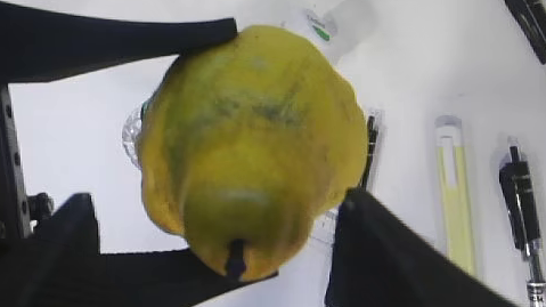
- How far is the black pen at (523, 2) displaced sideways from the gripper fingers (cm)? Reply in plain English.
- Compared with the fingertips, the black pen at (523, 2) sits off to the side by 18 centimeters to the right.
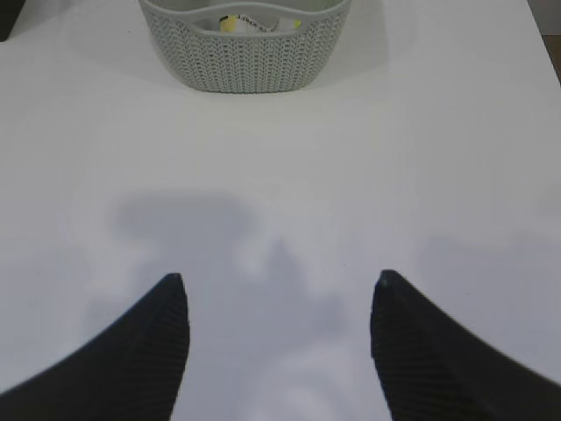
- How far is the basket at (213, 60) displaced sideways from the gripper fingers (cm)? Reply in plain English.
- Compared with the fingertips, the basket at (213, 60) sits off to the side by 4 centimeters to the left.
